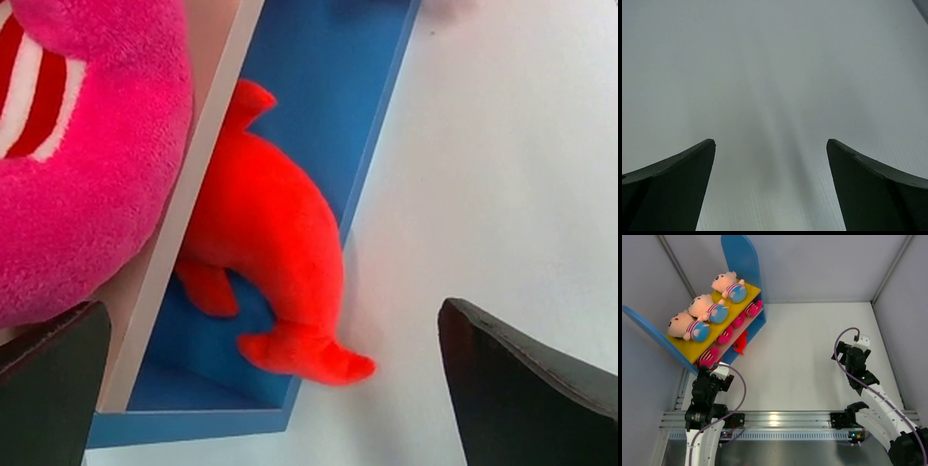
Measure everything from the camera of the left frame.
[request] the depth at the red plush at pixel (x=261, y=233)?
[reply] 25.5 centimeters
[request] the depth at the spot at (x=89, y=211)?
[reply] 12.9 centimeters
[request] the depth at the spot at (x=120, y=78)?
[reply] 13.6 centimeters
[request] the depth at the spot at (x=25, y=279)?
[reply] 11.5 centimeters
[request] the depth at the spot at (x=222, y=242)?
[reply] 26.0 centimeters
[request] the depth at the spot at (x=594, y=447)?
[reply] 7.9 centimeters
